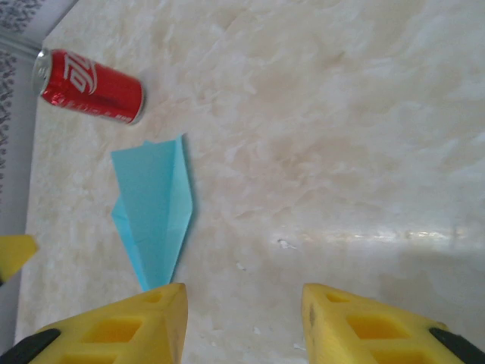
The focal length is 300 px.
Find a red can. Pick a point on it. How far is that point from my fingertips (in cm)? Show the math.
Where the fingertips would meet: pixel (244, 297), depth ≈ 9.3 cm
Red can: pixel (91, 87), depth ≈ 34.2 cm
Ahead = object depth - fingertip depth = 34.2 - 9.3 = 24.9 cm
Right of the fingertips ≈ -17.6 cm
Down from the fingertips ≈ -14.8 cm
Distance = √(ahead² + right² + down²) = √(24.9² + (-17.6)² + (-14.8)²) = 33.9 cm
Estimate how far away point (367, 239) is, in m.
0.205
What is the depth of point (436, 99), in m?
0.188
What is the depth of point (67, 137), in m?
0.560
